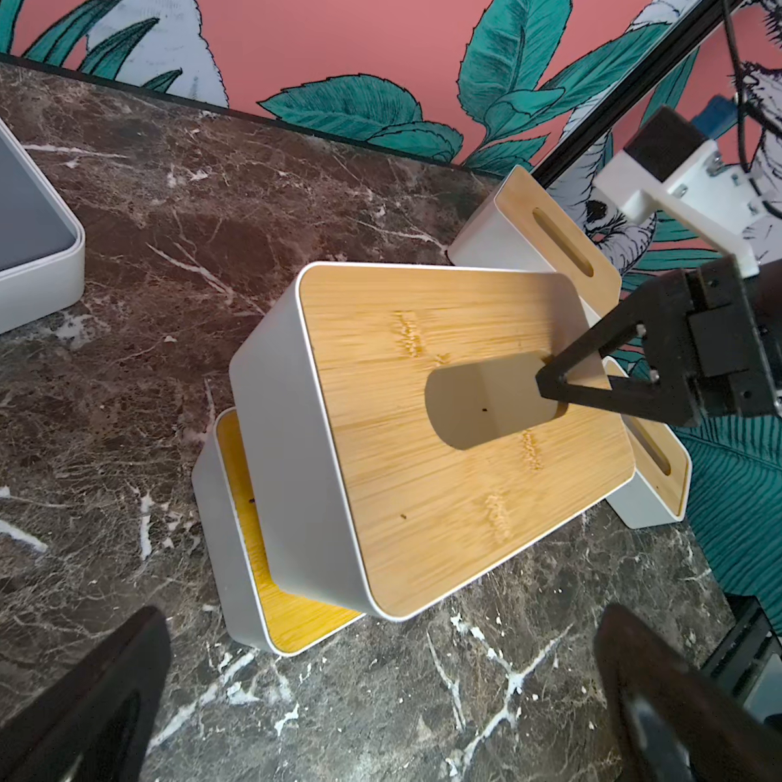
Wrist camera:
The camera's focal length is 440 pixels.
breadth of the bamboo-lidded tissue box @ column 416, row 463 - 16 cm
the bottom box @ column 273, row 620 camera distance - 22 cm
